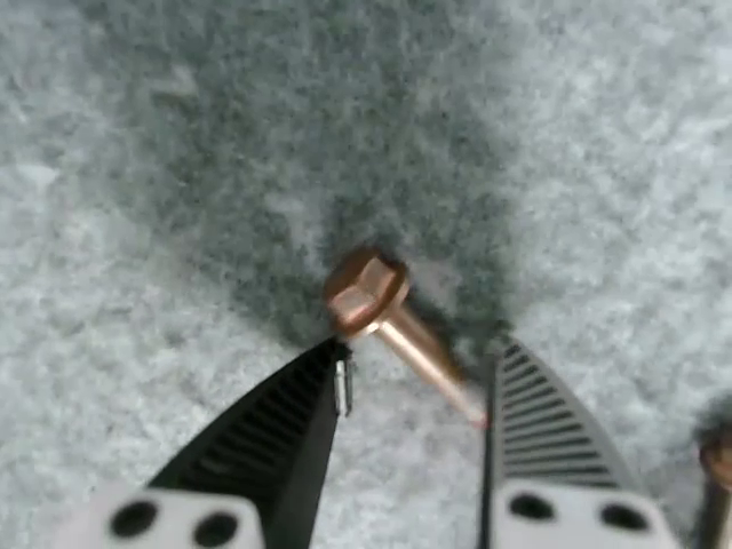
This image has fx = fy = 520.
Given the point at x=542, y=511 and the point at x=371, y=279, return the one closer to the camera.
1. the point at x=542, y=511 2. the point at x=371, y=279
1.

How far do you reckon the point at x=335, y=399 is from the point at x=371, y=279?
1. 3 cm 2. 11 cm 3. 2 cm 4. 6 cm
1.

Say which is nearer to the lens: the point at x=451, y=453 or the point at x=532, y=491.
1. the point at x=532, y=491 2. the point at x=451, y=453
1.

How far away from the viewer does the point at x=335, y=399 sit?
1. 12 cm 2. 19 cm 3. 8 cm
1.

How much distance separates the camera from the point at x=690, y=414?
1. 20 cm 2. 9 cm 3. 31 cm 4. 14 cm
4.

